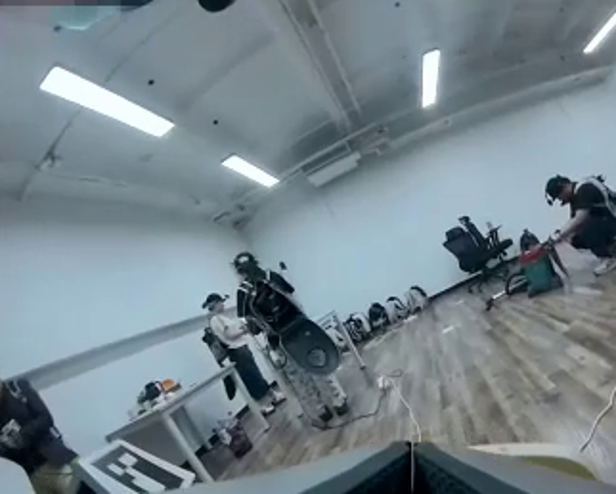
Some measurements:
<question>Depth to the spot at pixel x=295, y=313, please. (Unit: m) No need to be exact.</question>
<answer>2.2 metres</answer>
<question>Depth to the spot at pixel x=230, y=161, please. (Unit: m) No need to be exact.</question>
<answer>3.6 metres</answer>
<question>Depth to the spot at pixel x=322, y=213, please. (Unit: m) No need to be exact.</question>
<answer>5.5 metres</answer>
<question>Depth to the spot at pixel x=198, y=426, please. (Unit: m) No need to be exact.</question>
<answer>3.2 metres</answer>
<question>Depth to the spot at pixel x=339, y=81, please. (Unit: m) No need to be exact.</question>
<answer>3.9 metres</answer>
<question>Depth to the spot at pixel x=161, y=328, please. (Unit: m) No need to be exact.</question>
<answer>3.6 metres</answer>
<question>Measure the spot at pixel x=295, y=313 to the spot at pixel x=322, y=213, straight line. (Unit: m) No need to be exact.</question>
<answer>3.6 metres</answer>
<question>Could you estimate how far the spot at pixel x=152, y=397 is from the camera (m)? No need to be exact.</question>
<answer>2.8 metres</answer>
